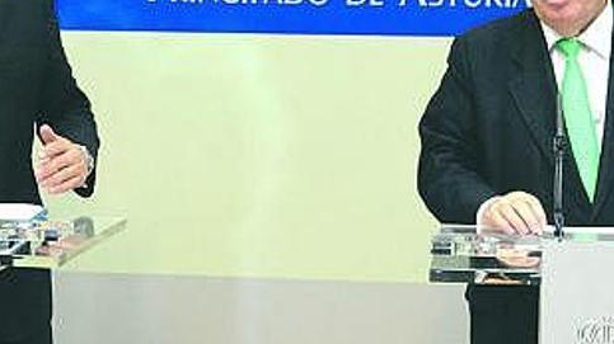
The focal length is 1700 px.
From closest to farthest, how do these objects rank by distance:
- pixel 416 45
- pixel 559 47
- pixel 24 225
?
pixel 24 225
pixel 559 47
pixel 416 45

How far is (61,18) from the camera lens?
4.94 metres

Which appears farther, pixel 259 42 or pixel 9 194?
pixel 259 42

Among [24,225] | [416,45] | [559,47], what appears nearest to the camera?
[24,225]

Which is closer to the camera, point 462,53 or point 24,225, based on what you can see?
point 24,225

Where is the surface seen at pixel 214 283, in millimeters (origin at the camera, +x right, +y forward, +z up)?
(-272, 4994, -328)

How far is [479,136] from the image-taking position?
141 inches

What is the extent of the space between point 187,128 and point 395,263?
28.3 inches

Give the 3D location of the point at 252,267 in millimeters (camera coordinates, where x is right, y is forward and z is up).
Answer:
(-160, 4973, -278)

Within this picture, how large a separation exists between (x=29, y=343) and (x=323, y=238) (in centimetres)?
144

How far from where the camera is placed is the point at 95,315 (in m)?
5.07

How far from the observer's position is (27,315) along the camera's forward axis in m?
3.66

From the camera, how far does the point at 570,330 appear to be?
2.82 meters

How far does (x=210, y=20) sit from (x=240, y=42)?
0.11m

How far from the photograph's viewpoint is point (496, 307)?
138 inches

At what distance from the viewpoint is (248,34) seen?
16.1 ft

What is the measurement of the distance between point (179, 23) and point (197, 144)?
0.35 m

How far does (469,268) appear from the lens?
9.23 ft

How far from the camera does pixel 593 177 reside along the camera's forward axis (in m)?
3.47

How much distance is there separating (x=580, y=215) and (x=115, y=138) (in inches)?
74.0

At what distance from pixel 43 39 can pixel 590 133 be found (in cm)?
122

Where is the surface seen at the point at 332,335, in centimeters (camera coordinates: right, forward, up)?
(7, 498, -48)
